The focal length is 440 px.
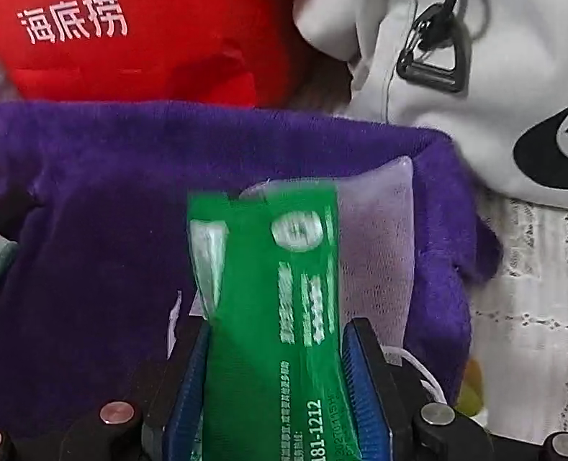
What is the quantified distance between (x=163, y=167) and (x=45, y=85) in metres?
0.129

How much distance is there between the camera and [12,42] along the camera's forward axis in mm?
255

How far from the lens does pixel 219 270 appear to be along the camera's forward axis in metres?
0.127

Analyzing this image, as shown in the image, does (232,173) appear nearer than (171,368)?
No

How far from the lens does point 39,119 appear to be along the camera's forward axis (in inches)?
10.63

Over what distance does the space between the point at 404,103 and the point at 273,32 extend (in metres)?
0.090

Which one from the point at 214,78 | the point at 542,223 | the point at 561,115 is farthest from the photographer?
the point at 214,78

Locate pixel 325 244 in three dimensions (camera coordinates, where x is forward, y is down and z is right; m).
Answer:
(0.128, 0.004, 0.012)

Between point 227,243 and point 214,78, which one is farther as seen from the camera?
point 214,78

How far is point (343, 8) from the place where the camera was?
0.203m

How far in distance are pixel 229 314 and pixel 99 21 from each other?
19.5 centimetres

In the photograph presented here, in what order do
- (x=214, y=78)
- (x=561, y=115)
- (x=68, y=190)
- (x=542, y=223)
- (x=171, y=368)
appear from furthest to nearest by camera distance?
(x=68, y=190) → (x=214, y=78) → (x=542, y=223) → (x=561, y=115) → (x=171, y=368)

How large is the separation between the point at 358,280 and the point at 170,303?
91 millimetres

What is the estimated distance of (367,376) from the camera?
9.2 centimetres

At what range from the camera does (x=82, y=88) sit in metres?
0.267

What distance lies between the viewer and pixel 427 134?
193mm

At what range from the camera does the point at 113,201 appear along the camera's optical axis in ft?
0.802

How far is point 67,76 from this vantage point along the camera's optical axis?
0.265m

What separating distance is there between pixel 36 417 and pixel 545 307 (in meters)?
0.243

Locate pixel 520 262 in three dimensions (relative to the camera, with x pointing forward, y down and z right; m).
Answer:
(0.195, 0.017, 0.115)

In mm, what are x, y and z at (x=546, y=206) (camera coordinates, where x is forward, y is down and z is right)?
(211, -12, 143)

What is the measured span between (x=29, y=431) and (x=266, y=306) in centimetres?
14.5

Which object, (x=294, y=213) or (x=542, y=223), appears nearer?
(x=294, y=213)
